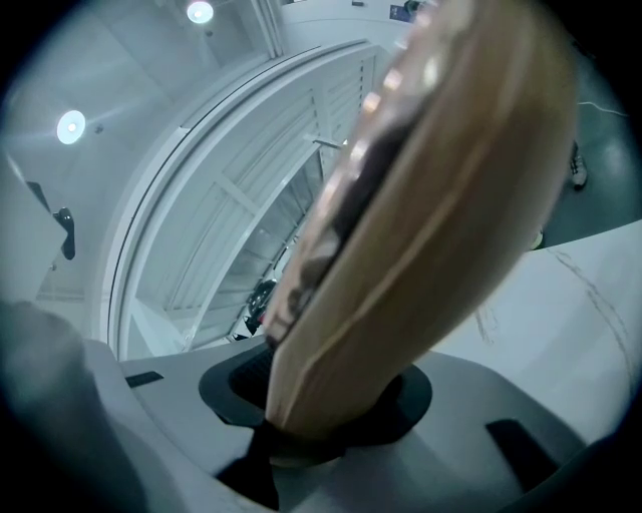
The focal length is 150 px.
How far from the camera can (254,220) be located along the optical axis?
2.995 feet

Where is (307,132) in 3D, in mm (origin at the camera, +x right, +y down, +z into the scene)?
(-202, -2078, 2139)

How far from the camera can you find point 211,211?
155.0 cm

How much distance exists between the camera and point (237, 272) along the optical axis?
1.00 meters

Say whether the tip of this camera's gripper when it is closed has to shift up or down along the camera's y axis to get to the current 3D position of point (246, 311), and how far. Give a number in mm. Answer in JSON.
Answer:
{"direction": "down", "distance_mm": 505}

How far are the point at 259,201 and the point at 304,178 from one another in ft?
4.62

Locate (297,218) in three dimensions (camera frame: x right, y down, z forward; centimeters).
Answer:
(-21.0, -35.3, 140.8)

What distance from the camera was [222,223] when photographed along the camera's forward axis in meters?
1.80

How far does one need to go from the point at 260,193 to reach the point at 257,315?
195.8 centimetres

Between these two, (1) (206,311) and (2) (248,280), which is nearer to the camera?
(1) (206,311)

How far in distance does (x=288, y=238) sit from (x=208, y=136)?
1327mm

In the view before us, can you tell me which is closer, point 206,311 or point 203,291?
point 206,311

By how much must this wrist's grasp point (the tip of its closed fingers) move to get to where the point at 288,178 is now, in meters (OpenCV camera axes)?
(-0.199, -0.565, 0.825)

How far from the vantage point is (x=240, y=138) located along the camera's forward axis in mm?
1164

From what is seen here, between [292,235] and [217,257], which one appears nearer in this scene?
[292,235]

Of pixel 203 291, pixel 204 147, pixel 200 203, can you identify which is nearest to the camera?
pixel 204 147

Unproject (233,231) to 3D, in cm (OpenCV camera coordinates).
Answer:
(-127.7, -35.7, 206.0)

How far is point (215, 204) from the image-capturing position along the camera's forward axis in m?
1.55

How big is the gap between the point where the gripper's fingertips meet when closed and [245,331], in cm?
167.0

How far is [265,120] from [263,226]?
1.28 metres

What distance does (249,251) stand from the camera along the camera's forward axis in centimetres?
101.9

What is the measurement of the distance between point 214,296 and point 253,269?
39.7 centimetres

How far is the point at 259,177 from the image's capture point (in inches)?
76.34

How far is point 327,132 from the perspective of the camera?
7.671 feet

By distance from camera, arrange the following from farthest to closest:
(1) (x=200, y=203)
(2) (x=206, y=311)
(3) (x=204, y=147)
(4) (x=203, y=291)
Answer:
(4) (x=203, y=291) → (1) (x=200, y=203) → (3) (x=204, y=147) → (2) (x=206, y=311)

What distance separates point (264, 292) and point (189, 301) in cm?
193.1
